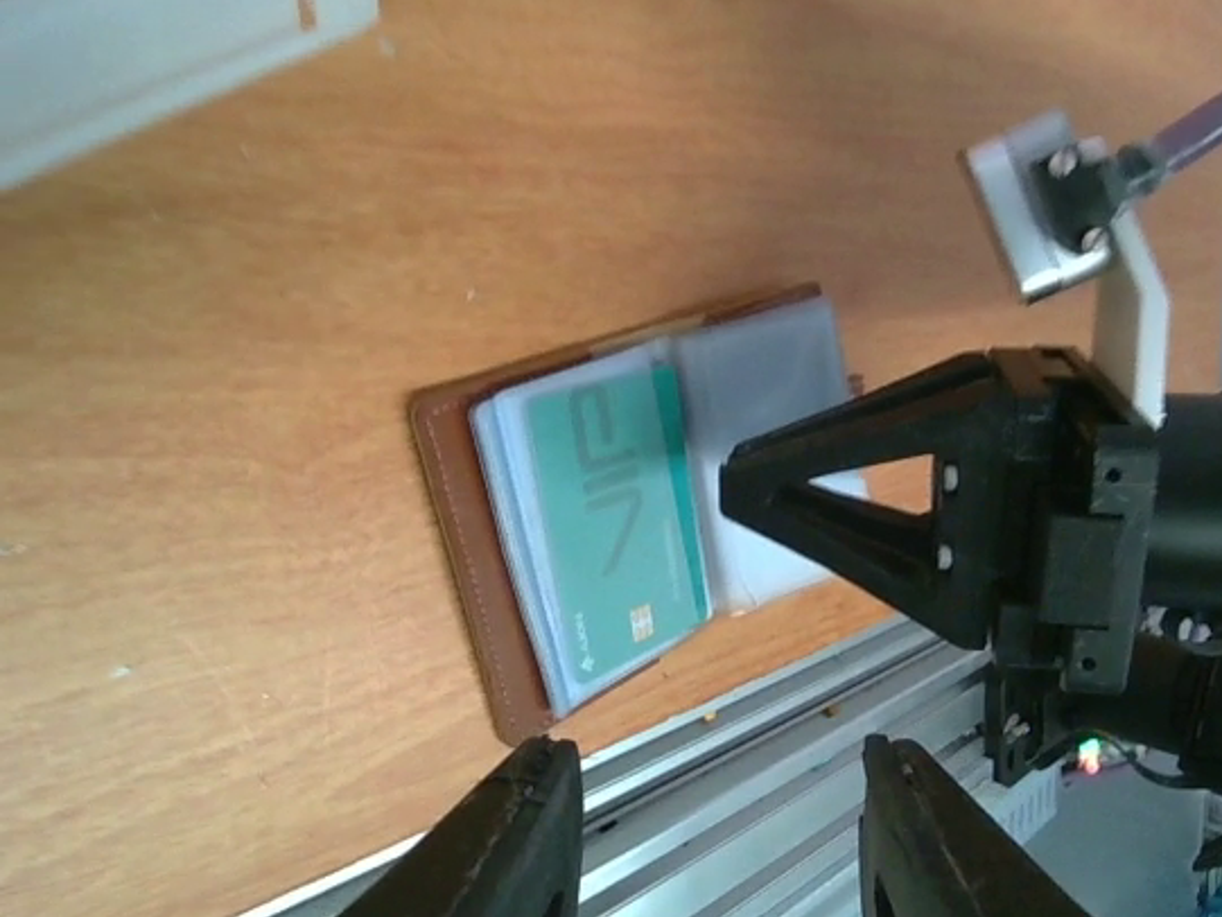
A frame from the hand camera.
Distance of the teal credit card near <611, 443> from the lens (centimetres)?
25.7 centimetres from the camera.
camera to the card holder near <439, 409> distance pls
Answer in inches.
The camera is 8.8 inches from the card holder near <439, 409>.
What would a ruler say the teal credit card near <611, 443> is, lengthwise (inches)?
3.4 inches, roughly.
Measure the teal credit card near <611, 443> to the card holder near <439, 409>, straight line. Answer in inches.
That's roughly 2.0 inches.
